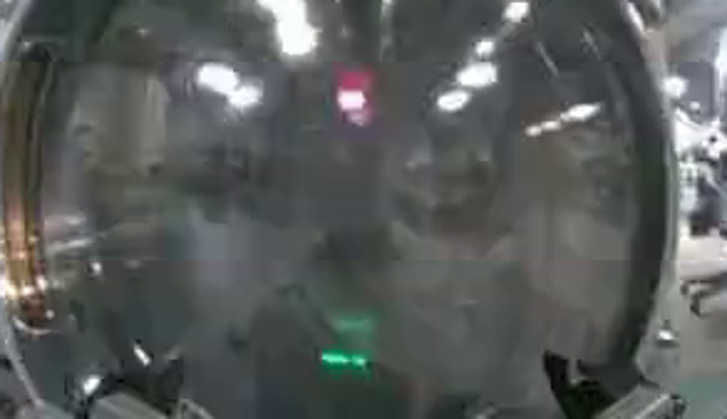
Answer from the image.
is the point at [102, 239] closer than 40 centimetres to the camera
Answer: no
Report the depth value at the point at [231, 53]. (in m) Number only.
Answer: 0.525
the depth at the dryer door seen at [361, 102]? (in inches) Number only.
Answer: 19.6
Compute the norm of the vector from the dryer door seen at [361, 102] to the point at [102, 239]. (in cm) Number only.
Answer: 20.9
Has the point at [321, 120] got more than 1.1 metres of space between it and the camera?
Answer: no
